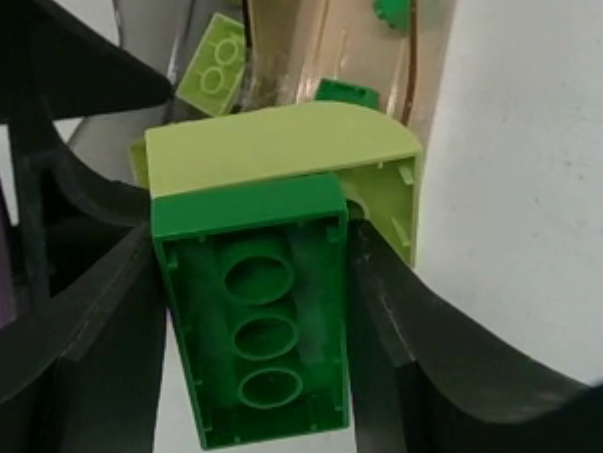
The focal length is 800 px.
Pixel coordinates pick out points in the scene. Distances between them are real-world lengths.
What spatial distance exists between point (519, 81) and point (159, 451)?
0.845 feet

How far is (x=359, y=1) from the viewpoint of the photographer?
38.2cm

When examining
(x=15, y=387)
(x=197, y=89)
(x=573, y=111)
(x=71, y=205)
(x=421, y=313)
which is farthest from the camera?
(x=197, y=89)

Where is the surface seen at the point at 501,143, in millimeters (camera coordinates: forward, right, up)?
(351, 89, 37)

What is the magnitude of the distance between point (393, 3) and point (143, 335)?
25.8 centimetres

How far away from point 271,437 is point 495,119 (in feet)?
0.749

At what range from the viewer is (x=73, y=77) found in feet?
1.013

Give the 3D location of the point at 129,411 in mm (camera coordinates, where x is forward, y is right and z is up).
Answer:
(107, -23, -24)

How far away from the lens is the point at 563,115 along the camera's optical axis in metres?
0.340

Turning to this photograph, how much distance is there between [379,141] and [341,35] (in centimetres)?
25.9

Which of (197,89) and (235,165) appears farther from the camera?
(197,89)

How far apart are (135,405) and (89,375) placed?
25mm

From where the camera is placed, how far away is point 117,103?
33.1cm

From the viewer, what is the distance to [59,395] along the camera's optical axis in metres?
0.076

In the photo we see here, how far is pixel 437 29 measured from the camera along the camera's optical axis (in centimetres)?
34.2

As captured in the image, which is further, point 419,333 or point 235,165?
point 235,165

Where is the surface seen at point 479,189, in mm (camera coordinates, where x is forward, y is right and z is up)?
(354, 79, 17)

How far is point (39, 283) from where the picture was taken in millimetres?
223

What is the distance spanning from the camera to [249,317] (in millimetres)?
139

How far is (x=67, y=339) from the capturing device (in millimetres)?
91

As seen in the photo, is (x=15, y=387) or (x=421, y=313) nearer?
(x=15, y=387)

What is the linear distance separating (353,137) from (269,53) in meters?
0.238

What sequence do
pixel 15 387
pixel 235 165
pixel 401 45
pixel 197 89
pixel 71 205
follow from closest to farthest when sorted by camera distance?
pixel 15 387
pixel 235 165
pixel 71 205
pixel 401 45
pixel 197 89
